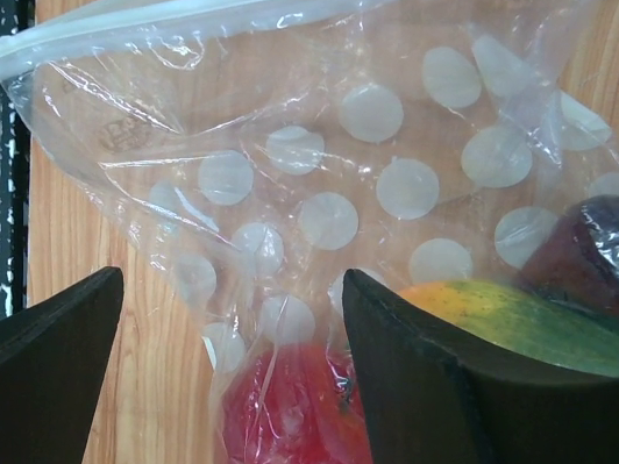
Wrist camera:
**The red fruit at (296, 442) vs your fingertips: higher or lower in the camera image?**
The red fruit at (296, 442) is lower in the camera image.

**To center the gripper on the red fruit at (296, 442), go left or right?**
It's right for the red fruit at (296, 442).

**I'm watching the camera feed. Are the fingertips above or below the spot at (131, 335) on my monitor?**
In the picture, the fingertips are above the spot at (131, 335).

